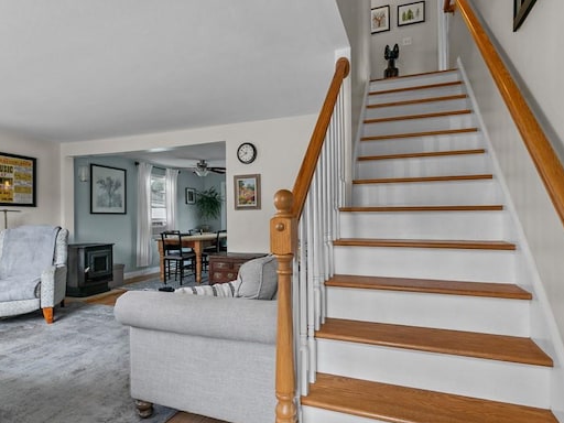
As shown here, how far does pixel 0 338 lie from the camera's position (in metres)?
3.38

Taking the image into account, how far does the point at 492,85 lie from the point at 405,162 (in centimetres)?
72

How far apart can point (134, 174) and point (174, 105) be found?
3470mm

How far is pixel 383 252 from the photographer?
6.00 feet

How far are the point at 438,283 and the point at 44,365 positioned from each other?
2.96 metres

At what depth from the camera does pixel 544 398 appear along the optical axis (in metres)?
1.18

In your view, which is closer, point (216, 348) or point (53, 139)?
point (216, 348)

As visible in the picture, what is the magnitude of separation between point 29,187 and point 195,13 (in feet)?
14.5

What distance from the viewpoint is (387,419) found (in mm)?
1191

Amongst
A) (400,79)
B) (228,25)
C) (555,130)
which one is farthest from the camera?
(400,79)

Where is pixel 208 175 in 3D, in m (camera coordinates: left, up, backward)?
(1.88, 0.92, -8.96)

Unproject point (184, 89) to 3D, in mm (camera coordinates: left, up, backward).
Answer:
(921, 1156, -3322)

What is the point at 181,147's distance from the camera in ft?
16.5

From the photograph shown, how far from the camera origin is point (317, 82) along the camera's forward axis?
3174mm

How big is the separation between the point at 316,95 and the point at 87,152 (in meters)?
3.82

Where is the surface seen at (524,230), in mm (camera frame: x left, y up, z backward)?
(-1136, -91, -1538)

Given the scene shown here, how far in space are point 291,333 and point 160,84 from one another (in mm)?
2739

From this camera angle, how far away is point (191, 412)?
1.89m

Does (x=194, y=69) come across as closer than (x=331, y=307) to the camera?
No

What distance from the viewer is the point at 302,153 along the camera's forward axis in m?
4.19

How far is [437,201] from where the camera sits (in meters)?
2.20

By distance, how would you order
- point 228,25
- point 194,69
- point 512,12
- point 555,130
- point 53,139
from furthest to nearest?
point 53,139 → point 194,69 → point 228,25 → point 512,12 → point 555,130

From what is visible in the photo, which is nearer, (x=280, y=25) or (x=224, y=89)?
(x=280, y=25)
